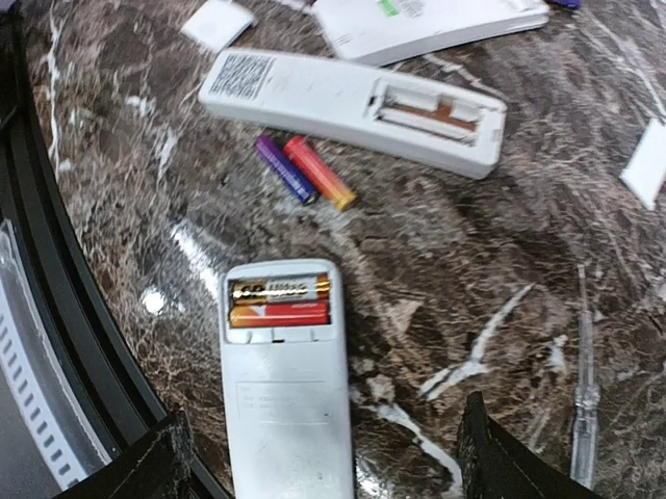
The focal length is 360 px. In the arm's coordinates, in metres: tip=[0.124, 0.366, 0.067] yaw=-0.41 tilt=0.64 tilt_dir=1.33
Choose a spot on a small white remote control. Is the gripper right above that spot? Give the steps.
Small white remote control: pixel (286, 400)
Going straight down, the gripper lands at: (337, 399)
Error right in the image ≈ -0.020 m
Error up in the image ≈ -0.001 m
Image right, in the arm's axes = (cos(yaw), sin(yaw)) = (cos(-0.41), sin(-0.41)) = (0.917, -0.399)
Image up, in the arm's axes = (-sin(yaw), cos(yaw)) = (0.399, 0.917)
Move = error right × image right + error up × image up = -0.020 × (0.917, -0.399) + (-0.001) × (0.399, 0.917) = (-0.019, 0.007) m
New position = tip + move = (0.124, 0.366) + (-0.019, 0.007) = (0.105, 0.373) m
Distance to move = √((-0.019)² + 0.007²) = 0.02025 m
Lined up (within 0.02 m)? 0.02025 ≥ 0.02, so no
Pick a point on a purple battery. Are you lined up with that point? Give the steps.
Purple battery: pixel (284, 168)
Going straight down, the gripper lands at: (337, 399)
Error right in the image ≈ -0.024 m
Error up in the image ≈ 0.101 m
Image right, in the arm's axes = (cos(yaw), sin(yaw)) = (cos(-0.41), sin(-0.41)) = (0.917, -0.399)
Image up, in the arm's axes = (-sin(yaw), cos(yaw)) = (0.399, 0.917)
Move = error right × image right + error up × image up = -0.024 × (0.917, -0.399) + 0.101 × (0.399, 0.917) = (0.018, 0.102) m
New position = tip + move = (0.124, 0.366) + (0.018, 0.102) = (0.142, 0.468) m
Distance to move = √(0.018² + 0.102²) = 0.104 m
Lined up (within 0.02 m)? 0.104 ≥ 0.02, so no
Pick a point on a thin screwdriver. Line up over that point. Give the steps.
Thin screwdriver: pixel (583, 374)
Going straight down, the gripper lands at: (337, 399)
Error right in the image ≈ 0.118 m
Error up in the image ≈ -0.001 m
Image right, in the arm's axes = (cos(yaw), sin(yaw)) = (cos(-0.41), sin(-0.41)) = (0.917, -0.399)
Image up, in the arm's axes = (-sin(yaw), cos(yaw)) = (0.399, 0.917)
Move = error right × image right + error up × image up = 0.118 × (0.917, -0.399) + (-0.001) × (0.399, 0.917) = (0.108, -0.048) m
New position = tip + move = (0.124, 0.366) + (0.108, -0.048) = (0.232, 0.318) m
Distance to move = √(0.108² + (-0.048)²) = 0.118 m
Lined up to begin with (within 0.02 m)? 0.118 ≥ 0.02, so no
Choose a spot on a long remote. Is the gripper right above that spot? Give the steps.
Long remote: pixel (354, 98)
Going straight down, the gripper lands at: (337, 399)
Error right in the image ≈ 0.011 m
Error up in the image ≈ 0.129 m
Image right, in the arm's axes = (cos(yaw), sin(yaw)) = (cos(-0.41), sin(-0.41)) = (0.917, -0.399)
Image up, in the arm's axes = (-sin(yaw), cos(yaw)) = (0.399, 0.917)
Move = error right × image right + error up × image up = 0.011 × (0.917, -0.399) + 0.129 × (0.399, 0.917) = (0.062, 0.114) m
New position = tip + move = (0.124, 0.366) + (0.062, 0.114) = (0.186, 0.480) m
Distance to move = √(0.062² + 0.114²) = 0.130 m
Lined up (within 0.02 m)? 0.130 ≥ 0.02, so no
